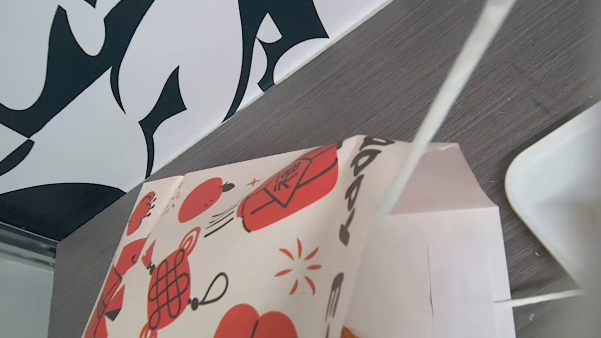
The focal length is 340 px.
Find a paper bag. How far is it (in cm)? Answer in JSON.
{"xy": [247, 258], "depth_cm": 14.2}
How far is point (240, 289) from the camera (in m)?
0.14
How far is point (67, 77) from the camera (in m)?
0.39
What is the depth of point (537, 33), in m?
0.33
